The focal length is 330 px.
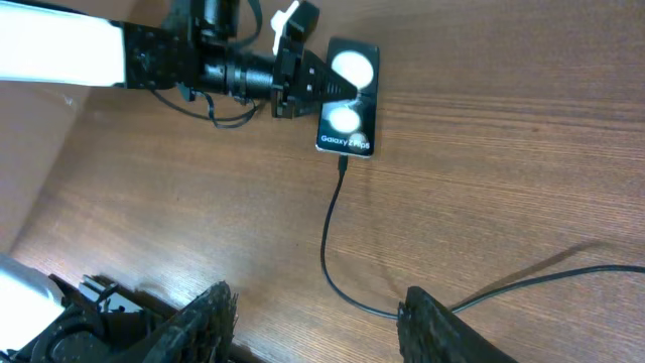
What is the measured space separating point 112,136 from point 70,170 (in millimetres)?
150

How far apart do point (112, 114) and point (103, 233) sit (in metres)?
0.303

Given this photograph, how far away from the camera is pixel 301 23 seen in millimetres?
400

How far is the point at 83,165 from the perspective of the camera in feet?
2.411

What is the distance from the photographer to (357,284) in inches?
14.09

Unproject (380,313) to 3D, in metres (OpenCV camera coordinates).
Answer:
(0.063, 0.137, 0.336)

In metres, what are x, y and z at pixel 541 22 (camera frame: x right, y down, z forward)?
(0.250, -0.178, 0.364)

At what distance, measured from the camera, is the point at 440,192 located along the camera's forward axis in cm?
35.2

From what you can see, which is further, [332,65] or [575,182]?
[332,65]

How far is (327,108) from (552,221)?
0.271 m

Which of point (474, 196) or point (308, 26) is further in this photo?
point (308, 26)

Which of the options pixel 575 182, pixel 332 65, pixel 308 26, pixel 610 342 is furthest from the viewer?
pixel 332 65

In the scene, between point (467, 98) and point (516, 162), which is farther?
point (467, 98)

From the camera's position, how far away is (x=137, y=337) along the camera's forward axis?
15.62 inches

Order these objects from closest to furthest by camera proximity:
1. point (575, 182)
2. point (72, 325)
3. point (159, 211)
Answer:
point (575, 182), point (72, 325), point (159, 211)

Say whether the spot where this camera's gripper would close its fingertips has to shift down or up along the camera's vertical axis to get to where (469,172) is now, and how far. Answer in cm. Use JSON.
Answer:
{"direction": "up", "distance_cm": 4.3}

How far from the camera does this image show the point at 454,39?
40.8 centimetres

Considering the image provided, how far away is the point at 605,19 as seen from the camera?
0.335 meters

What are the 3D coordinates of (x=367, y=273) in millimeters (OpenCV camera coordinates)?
(52, 102, 358)

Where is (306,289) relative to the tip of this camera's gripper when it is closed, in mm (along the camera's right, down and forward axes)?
(-15, 93, 288)

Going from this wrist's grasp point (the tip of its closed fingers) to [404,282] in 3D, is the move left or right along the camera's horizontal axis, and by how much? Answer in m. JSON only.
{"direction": "right", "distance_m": 0.088}

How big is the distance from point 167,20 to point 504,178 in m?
0.389

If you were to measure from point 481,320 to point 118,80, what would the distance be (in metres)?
0.396

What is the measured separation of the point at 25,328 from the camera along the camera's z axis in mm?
300

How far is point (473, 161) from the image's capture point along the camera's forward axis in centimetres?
34.7

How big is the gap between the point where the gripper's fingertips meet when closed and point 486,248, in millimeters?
273

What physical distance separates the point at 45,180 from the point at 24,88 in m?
0.220
